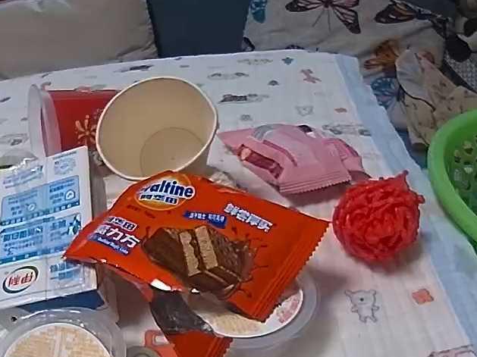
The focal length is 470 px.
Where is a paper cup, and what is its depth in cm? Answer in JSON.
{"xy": [159, 128], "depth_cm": 30.2}
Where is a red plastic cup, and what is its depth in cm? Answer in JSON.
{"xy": [68, 117], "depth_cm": 35.6}
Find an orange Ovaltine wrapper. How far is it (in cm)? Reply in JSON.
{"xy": [201, 242], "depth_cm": 22.6}
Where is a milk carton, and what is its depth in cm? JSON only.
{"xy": [45, 234], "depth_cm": 25.5}
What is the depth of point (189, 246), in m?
0.224
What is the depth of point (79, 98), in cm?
36.8
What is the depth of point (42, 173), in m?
0.279
